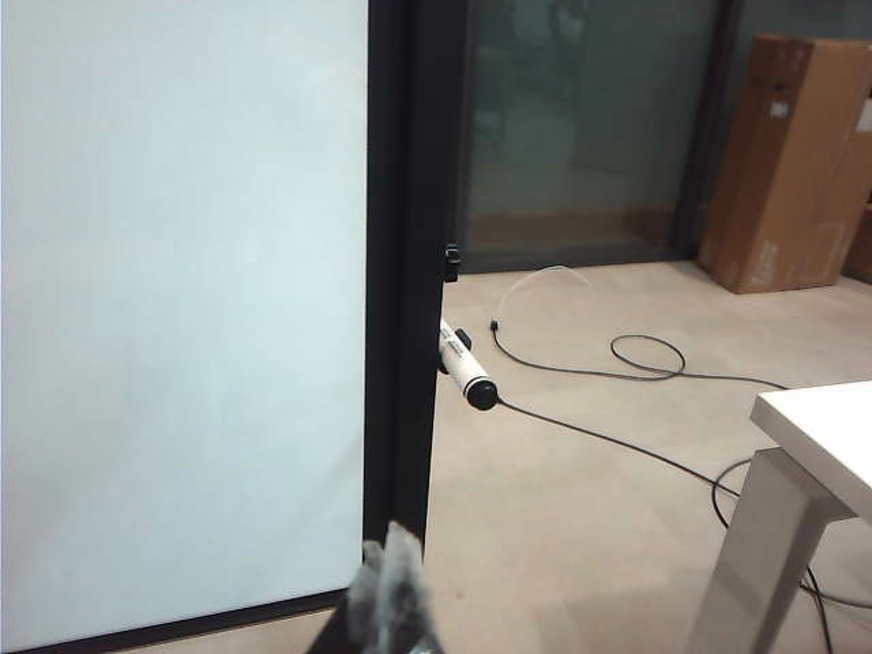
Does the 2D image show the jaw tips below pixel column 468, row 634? no
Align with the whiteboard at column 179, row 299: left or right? left
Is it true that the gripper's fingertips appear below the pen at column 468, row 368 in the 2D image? yes
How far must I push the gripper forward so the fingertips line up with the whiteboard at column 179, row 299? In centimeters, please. 18.1
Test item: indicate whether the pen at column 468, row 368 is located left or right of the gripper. right
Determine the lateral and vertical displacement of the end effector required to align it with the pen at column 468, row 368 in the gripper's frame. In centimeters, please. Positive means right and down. (1.7, 9.1)
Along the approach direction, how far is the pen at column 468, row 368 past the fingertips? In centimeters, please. 18.0
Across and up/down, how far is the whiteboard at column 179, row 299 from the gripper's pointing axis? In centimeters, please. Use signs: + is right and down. (-11.4, 5.5)
